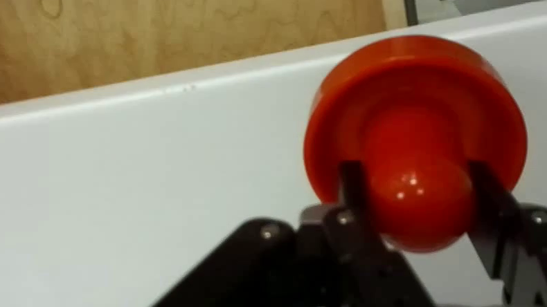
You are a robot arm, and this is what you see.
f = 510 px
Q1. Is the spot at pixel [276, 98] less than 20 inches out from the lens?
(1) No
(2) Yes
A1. 2

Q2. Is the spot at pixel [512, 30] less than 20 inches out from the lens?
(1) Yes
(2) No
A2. 1

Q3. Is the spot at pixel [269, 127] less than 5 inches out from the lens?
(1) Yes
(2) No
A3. 2

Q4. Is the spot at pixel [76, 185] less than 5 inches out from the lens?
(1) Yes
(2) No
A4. 2

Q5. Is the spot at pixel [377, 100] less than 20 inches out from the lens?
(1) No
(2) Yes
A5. 2

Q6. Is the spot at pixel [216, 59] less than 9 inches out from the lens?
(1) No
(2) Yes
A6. 1

